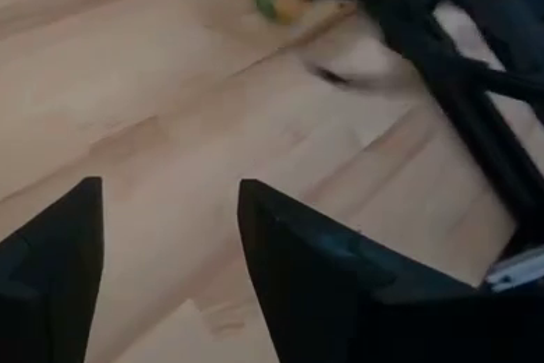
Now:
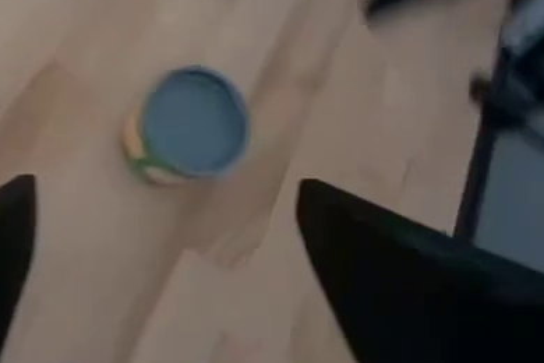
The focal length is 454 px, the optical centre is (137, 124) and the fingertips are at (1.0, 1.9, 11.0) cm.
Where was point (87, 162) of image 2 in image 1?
[150, 201]
